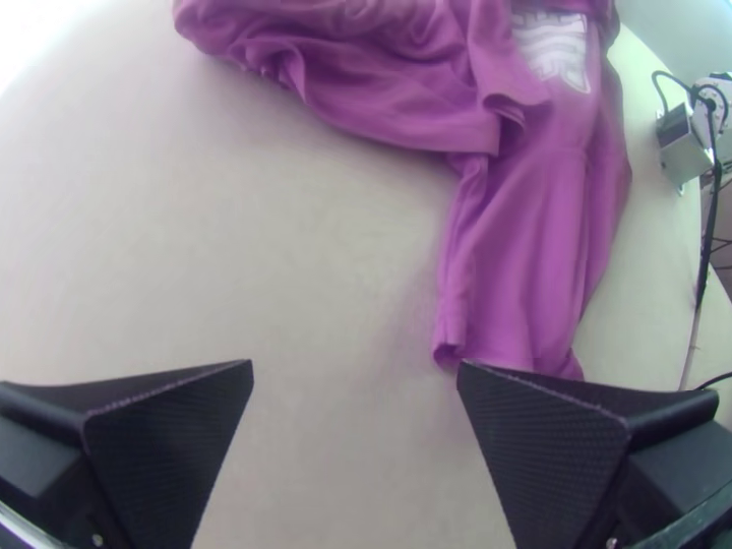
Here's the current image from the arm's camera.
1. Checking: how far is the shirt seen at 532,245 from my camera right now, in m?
0.196
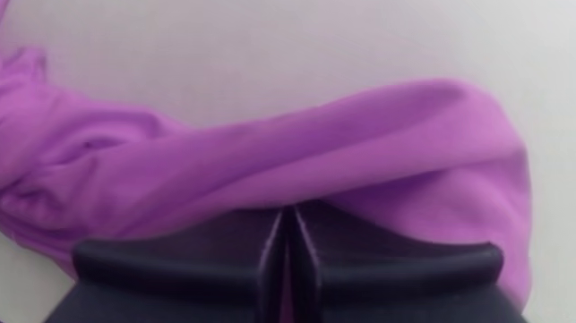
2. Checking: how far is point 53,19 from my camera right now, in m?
0.166
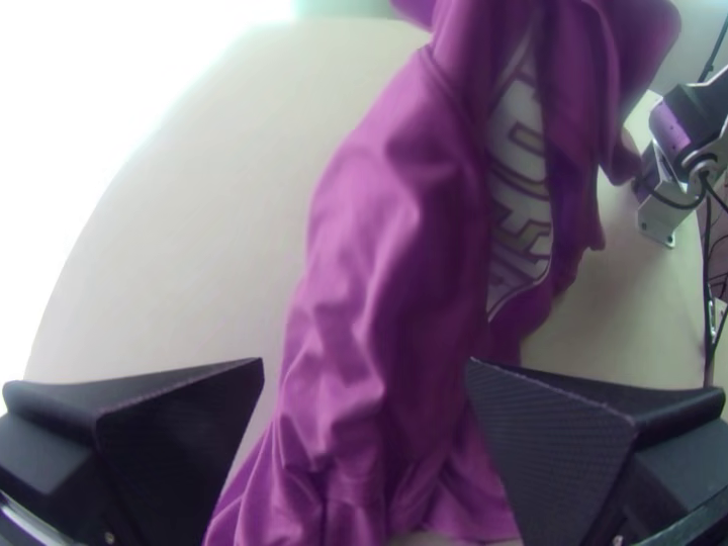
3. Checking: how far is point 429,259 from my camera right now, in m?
0.133
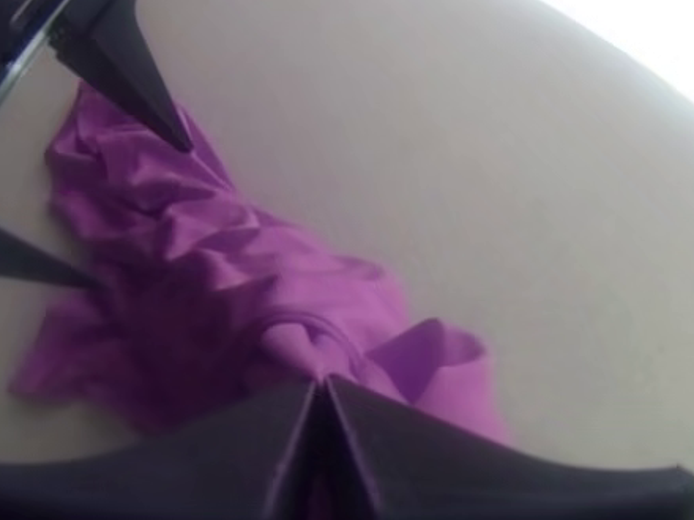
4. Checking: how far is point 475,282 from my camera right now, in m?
0.368
